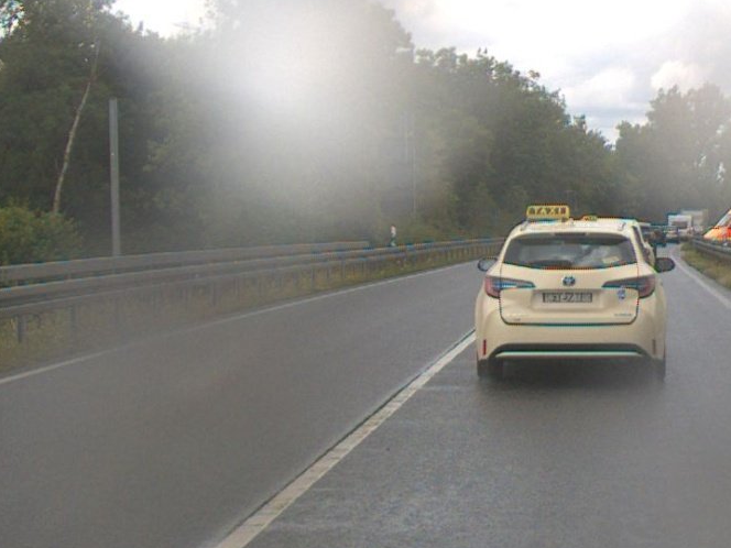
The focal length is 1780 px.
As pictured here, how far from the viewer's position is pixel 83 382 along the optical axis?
1687cm

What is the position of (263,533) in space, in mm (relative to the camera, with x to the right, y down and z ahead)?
(-474, 1181, 8754)

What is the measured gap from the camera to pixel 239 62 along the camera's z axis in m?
50.8

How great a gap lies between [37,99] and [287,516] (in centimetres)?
5883

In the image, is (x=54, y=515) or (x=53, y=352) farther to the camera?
(x=53, y=352)

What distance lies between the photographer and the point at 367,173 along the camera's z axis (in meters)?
63.9

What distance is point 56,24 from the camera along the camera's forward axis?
68.3 meters

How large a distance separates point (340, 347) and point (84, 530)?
456 inches

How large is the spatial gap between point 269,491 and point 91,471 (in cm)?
138

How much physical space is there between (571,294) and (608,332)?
454mm

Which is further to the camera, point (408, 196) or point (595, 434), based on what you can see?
point (408, 196)

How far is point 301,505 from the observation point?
9.43 m

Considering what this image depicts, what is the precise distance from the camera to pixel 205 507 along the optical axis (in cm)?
964

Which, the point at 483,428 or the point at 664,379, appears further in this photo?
the point at 664,379

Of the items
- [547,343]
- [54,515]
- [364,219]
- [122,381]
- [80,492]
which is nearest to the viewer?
[54,515]

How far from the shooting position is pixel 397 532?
28.3 ft

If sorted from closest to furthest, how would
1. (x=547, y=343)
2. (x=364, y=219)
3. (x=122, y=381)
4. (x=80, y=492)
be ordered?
1. (x=80, y=492)
2. (x=547, y=343)
3. (x=122, y=381)
4. (x=364, y=219)

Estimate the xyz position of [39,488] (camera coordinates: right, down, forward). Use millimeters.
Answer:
(-1749, 1106, 10133)

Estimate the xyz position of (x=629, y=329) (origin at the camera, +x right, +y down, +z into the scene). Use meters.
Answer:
(2.27, 0.46, 15.27)

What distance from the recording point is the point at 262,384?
1652 cm

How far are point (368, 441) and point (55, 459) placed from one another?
205cm

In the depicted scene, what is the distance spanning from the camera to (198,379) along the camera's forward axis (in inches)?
668

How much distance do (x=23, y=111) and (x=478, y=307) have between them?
173 ft
